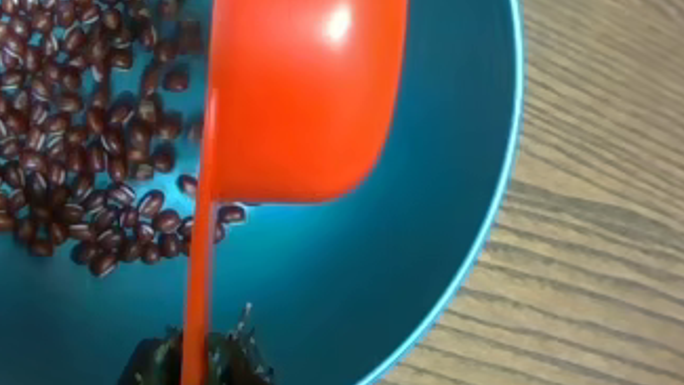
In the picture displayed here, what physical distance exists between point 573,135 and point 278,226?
14.3cm

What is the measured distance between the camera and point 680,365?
316mm

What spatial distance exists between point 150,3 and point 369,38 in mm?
107

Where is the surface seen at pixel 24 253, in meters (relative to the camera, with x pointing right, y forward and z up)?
(-0.088, 0.180, -0.018)

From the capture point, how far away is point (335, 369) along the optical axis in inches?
6.15

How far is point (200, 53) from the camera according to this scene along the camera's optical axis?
0.626ft

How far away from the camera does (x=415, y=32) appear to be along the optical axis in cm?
17.9

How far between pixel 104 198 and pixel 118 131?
2.0 centimetres

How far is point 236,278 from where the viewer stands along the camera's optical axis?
19.4cm

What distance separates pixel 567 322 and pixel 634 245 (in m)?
0.043

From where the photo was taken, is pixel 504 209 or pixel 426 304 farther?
pixel 504 209

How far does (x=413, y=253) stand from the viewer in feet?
0.555

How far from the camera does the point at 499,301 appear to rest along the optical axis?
0.284 m

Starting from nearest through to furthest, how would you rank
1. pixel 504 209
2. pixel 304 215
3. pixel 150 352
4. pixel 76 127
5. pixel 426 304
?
pixel 150 352
pixel 426 304
pixel 76 127
pixel 304 215
pixel 504 209

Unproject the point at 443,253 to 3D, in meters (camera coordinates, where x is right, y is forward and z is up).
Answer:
(0.022, 0.163, -0.013)

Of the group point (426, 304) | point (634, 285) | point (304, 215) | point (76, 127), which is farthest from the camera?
point (634, 285)

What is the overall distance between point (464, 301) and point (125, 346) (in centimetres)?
14.5

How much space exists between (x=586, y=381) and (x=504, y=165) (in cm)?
17.5

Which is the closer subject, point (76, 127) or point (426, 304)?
point (426, 304)

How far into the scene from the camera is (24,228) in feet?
0.587

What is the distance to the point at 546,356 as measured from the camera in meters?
0.294

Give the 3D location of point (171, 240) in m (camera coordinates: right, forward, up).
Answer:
(-0.049, 0.194, -0.014)

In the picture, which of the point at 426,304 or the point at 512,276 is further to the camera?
the point at 512,276
